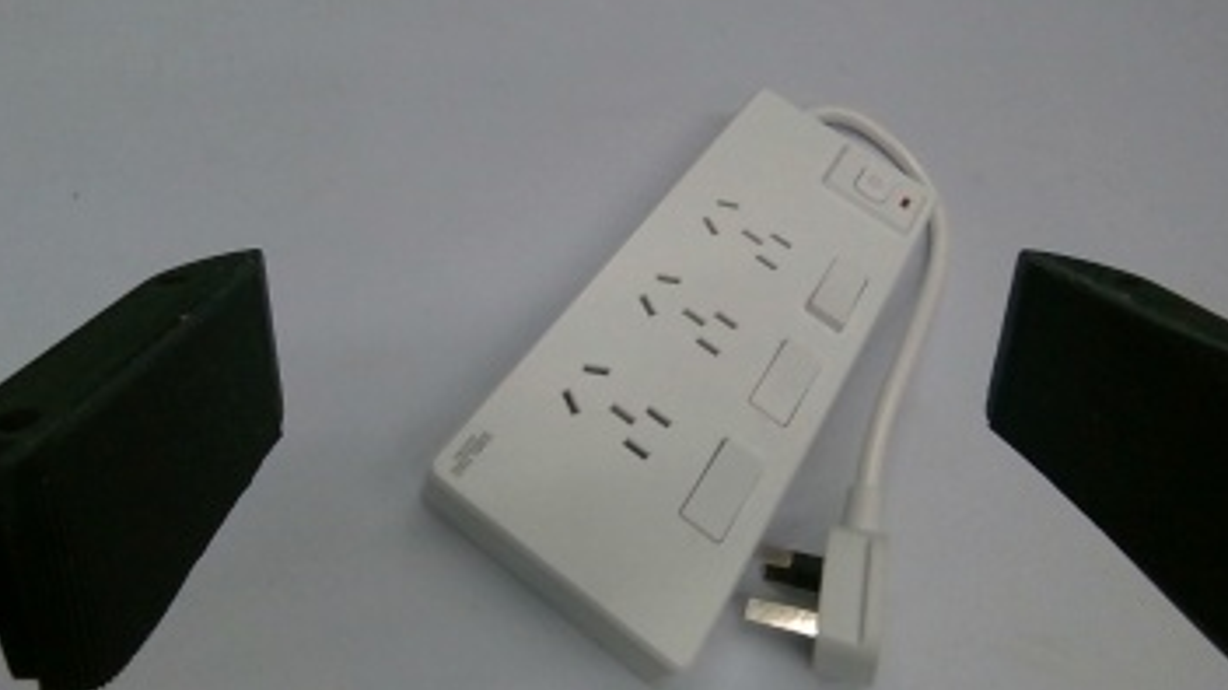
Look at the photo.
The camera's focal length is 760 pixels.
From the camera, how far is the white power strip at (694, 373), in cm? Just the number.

23.8

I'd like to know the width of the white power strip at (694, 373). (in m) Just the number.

0.084

